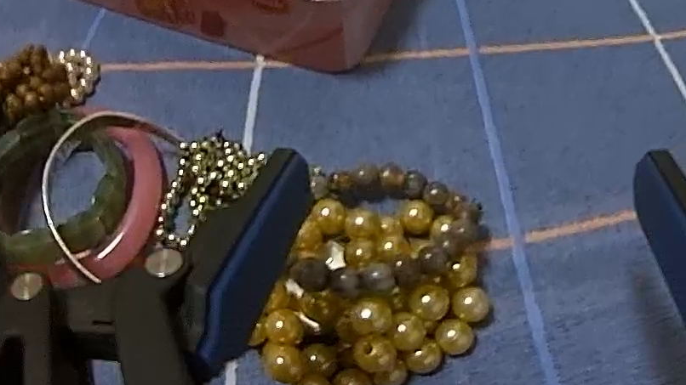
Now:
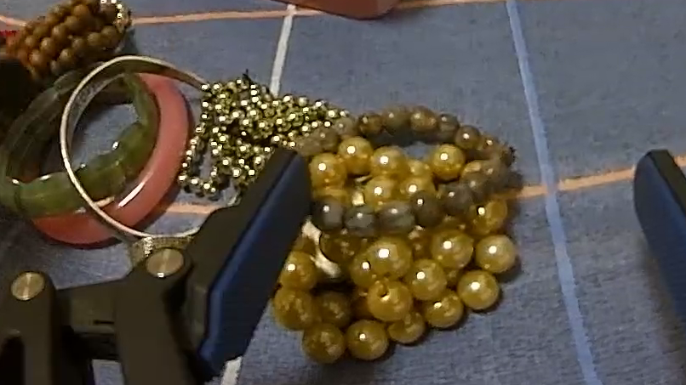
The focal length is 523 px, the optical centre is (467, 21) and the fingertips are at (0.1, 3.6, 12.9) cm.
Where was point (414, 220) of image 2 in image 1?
[394, 282]
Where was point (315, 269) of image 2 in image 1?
[300, 324]
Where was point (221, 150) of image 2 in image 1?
[200, 209]
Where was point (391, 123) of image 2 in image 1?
[361, 180]
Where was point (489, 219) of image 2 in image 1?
[462, 273]
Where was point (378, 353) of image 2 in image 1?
out of view
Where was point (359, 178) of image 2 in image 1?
[334, 239]
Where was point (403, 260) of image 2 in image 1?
[384, 317]
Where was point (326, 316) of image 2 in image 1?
[313, 367]
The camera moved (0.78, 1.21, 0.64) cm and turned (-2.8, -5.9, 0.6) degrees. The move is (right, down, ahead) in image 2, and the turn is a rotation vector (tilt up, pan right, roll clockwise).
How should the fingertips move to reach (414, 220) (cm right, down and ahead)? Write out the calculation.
Match in image 1: (394, 282)
Lens distortion: too large to triangulate
Depth ≈ 11.9 cm
Right of the camera ≈ -1.3 cm
Down from the camera ≈ 4.8 cm
Offset = (right, down, depth) - fingertips = (-1.3, 4.8, 11.9) - (0.1, 3.6, 12.9) = (-1.4, 1.2, -1.0) cm
Would the fingertips close on that exact spot? yes
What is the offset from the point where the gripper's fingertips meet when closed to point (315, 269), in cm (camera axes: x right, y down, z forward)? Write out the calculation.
Match in image 1: (300, 324)
Lens distortion: too large to triangulate
Depth ≈ 11.8 cm
Right of the camera ≈ -3.9 cm
Down from the camera ≈ 6.3 cm
Offset = (right, down, depth) - fingertips = (-3.9, 6.3, 11.8) - (0.1, 3.6, 12.9) = (-4.0, 2.7, -1.1) cm
Would the fingertips close on that exact spot? no
